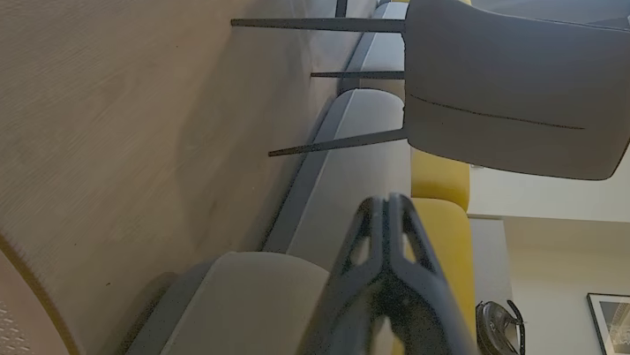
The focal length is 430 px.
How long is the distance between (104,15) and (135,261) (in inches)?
15.63

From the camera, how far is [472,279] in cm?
195.0

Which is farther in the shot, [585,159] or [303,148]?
[303,148]

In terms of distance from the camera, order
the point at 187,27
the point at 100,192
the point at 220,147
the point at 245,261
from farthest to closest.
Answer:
the point at 220,147 > the point at 187,27 > the point at 245,261 > the point at 100,192

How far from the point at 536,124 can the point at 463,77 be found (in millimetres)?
209

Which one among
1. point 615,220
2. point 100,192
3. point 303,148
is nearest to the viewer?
point 100,192

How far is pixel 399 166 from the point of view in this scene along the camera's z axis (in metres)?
1.577

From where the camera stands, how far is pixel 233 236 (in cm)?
112.5

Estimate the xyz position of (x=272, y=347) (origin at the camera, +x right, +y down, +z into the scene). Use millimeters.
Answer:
(-60, 246, 662)

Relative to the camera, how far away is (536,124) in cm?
94.7

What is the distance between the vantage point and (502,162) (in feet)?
3.540

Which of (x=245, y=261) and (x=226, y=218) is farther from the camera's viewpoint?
(x=226, y=218)

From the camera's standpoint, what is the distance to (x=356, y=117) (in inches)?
67.07

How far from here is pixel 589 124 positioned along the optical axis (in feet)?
2.919

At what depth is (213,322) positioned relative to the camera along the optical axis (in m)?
0.705

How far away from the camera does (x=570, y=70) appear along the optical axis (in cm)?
85.1

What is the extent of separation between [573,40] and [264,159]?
2.847 feet

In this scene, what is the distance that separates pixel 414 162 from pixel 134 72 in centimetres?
184.0

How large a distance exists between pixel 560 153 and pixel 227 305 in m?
0.823

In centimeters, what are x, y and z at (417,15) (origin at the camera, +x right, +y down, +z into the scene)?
(24.4, -39.2, 99.1)

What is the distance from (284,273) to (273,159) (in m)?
0.627

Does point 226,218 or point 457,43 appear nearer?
point 457,43

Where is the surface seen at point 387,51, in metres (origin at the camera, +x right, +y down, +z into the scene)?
(0.366, -0.646, 2.136)
